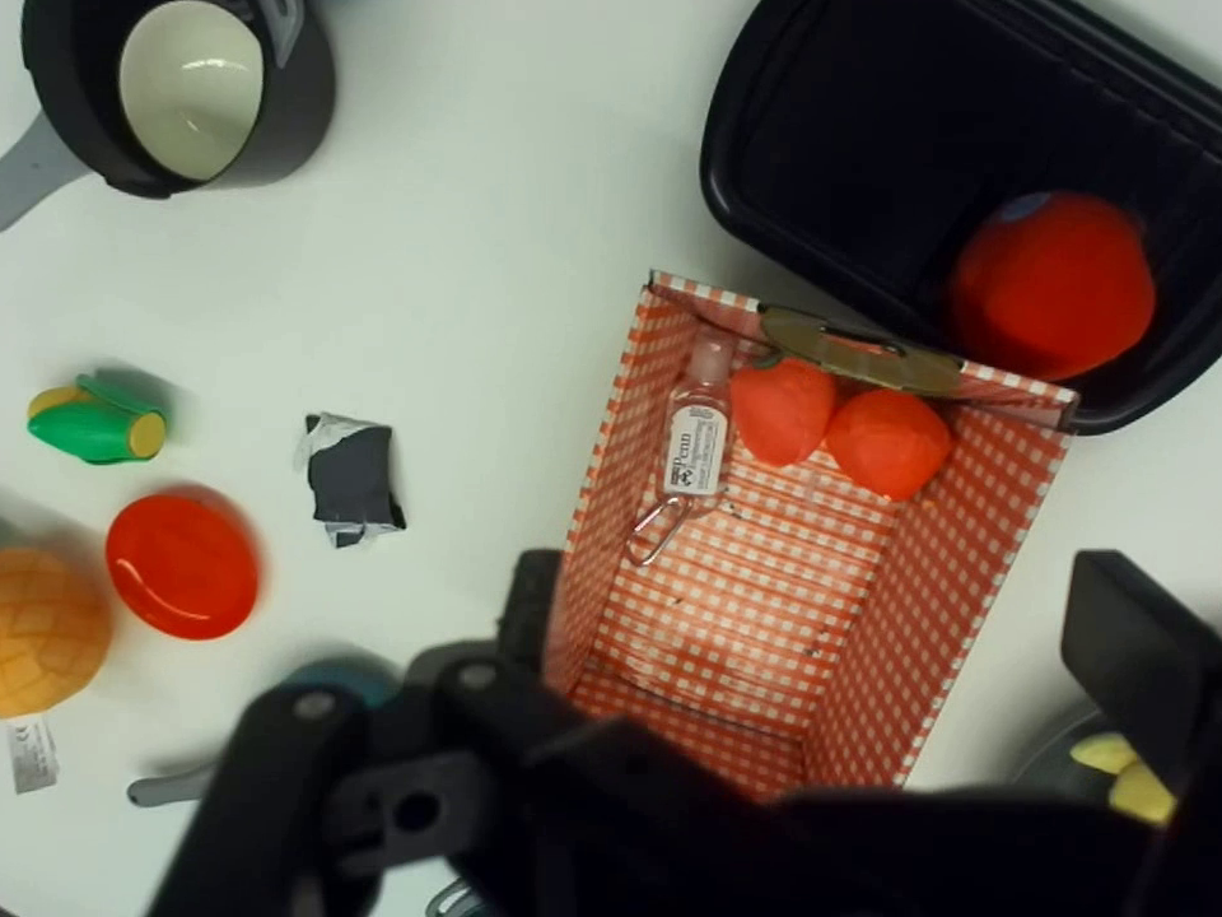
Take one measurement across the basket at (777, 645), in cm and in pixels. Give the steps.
True size ≈ 17.9 cm
Opposite edges: (580, 492), (984, 615)
Apparent size = √((984 − 580)² + (615 − 492)²) = 422 px
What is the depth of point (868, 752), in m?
0.45
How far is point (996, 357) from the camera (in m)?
0.40
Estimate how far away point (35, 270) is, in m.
0.53
